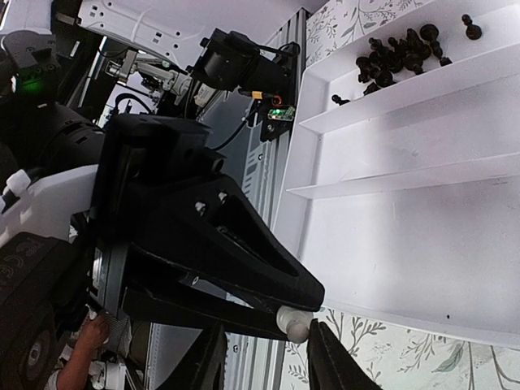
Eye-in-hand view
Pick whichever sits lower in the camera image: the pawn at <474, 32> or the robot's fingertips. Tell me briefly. The robot's fingertips are lower in the camera image.
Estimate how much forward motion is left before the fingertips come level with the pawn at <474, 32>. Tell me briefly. 5.5 in more.
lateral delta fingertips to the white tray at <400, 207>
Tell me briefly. Looks like 4.3 in to the right.
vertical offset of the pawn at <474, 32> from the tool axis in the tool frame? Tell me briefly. It's 5.7 in up in the gripper's frame.
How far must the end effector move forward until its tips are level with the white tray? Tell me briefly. Roughly 4.5 in.
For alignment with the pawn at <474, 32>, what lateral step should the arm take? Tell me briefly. My estimate is 7.2 in to the right.
